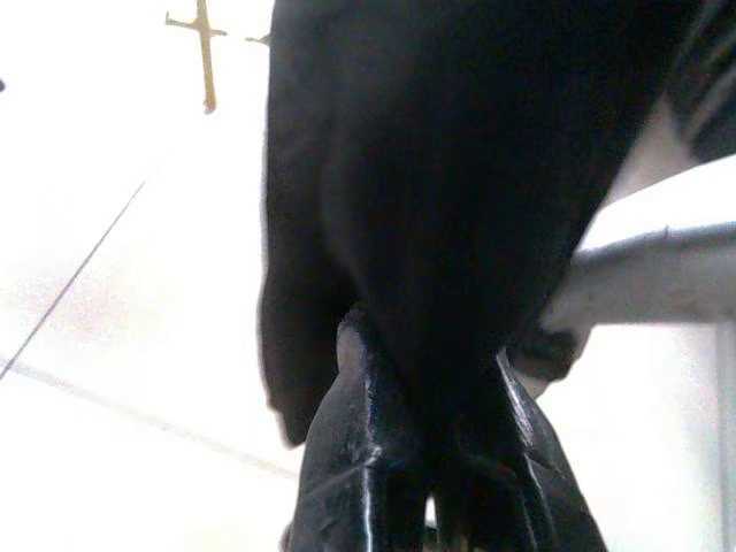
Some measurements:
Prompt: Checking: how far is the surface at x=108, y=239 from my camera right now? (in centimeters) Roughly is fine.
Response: 82 cm.

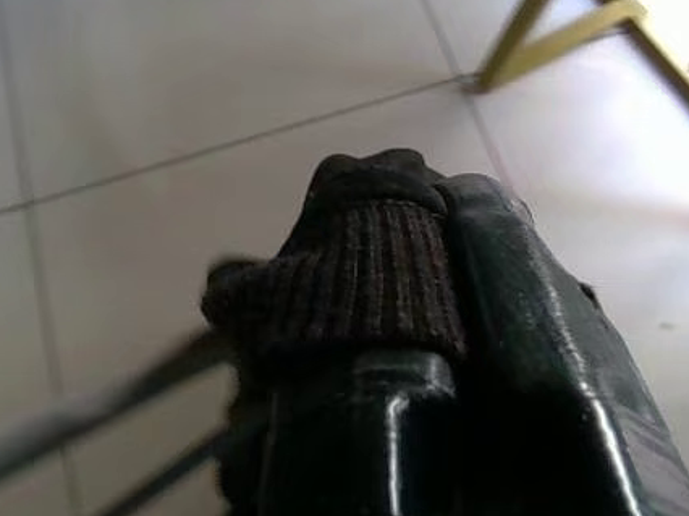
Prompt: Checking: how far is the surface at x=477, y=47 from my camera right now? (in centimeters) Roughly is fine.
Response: 82 cm.

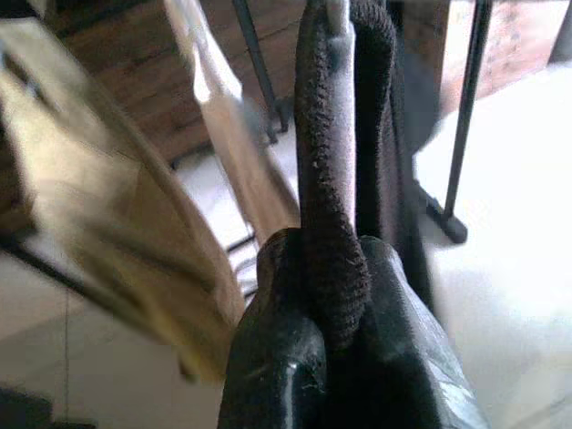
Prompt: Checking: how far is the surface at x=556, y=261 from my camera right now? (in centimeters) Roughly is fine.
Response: 85 cm.

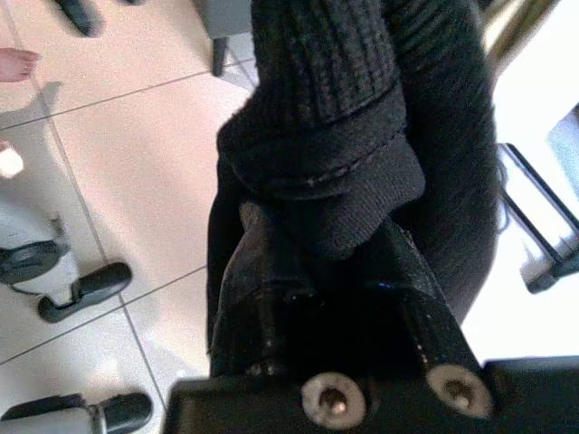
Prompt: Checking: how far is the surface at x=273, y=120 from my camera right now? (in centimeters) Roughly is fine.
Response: 6 cm.

